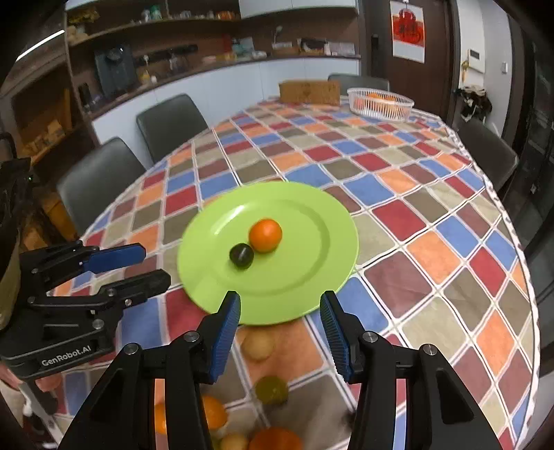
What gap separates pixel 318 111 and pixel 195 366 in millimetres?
796

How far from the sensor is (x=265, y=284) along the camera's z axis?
0.222 metres

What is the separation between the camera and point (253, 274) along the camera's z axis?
233 millimetres

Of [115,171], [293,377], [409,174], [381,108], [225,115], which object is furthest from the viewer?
[225,115]

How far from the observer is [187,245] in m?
0.255

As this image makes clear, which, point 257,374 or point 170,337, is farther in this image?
point 170,337

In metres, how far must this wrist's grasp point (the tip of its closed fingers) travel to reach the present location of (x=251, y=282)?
0.102

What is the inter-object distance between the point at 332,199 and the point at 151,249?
0.903 ft

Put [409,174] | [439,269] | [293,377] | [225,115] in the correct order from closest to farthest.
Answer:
1. [293,377]
2. [439,269]
3. [409,174]
4. [225,115]

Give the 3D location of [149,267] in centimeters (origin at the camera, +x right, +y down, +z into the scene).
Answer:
(-18.6, 4.1, 26.0)

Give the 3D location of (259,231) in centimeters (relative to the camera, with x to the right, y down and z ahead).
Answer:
(-2.2, -0.7, 23.0)

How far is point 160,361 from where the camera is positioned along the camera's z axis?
0.064 meters

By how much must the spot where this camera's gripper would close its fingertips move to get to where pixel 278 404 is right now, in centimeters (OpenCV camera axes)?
(-0.3, 9.7, 0.5)

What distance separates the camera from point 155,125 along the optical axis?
80.5 cm

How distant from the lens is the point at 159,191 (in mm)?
396

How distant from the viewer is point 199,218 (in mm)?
286

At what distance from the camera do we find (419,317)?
177 mm

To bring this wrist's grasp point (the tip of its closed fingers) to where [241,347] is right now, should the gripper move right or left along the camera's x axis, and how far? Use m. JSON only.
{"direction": "left", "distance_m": 0.038}

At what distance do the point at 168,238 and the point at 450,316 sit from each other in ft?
1.273

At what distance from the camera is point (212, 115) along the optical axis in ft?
3.968

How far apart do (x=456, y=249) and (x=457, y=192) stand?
164mm

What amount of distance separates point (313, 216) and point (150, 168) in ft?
3.318

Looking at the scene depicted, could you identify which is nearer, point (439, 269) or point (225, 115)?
point (439, 269)

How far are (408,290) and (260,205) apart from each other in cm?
22.7

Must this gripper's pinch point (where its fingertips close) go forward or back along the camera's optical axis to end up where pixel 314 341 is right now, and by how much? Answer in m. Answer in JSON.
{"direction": "forward", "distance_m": 0.051}

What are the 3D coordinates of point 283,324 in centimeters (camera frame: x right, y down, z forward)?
(0.3, 8.3, 19.6)

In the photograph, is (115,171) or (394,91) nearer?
(115,171)
